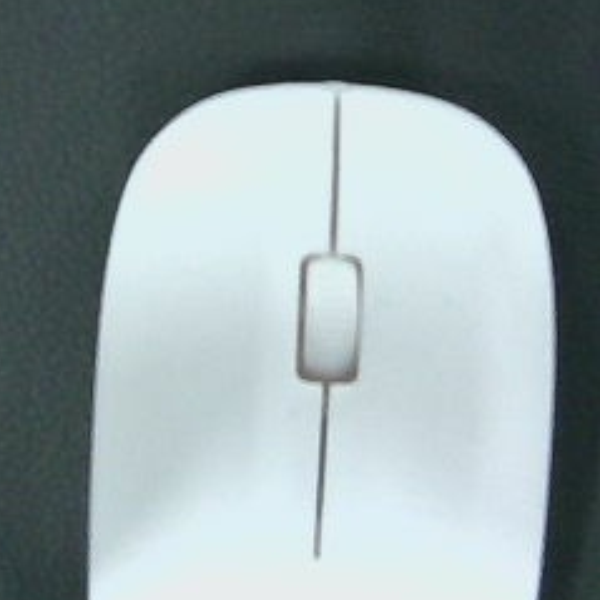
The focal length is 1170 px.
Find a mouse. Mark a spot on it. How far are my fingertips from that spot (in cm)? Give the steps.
Where the fingertips would meet: at (332, 571), depth ~ 16.0 cm
Mouse: at (322, 428), depth ~ 14.7 cm
Forward = object depth - fingertip depth = 14.7 - 16.0 = -1.3 cm
Right of the fingertips ~ -0.2 cm
Down from the fingertips ~ -2.3 cm
Total distance = sqrt(forward**2 + right**2 + down**2) = sqrt((-1.3)**2 + (-0.2)**2 + (-2.3)**2) = 2.6 cm
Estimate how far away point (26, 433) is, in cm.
17.1
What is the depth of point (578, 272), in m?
0.164
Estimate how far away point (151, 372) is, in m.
0.147
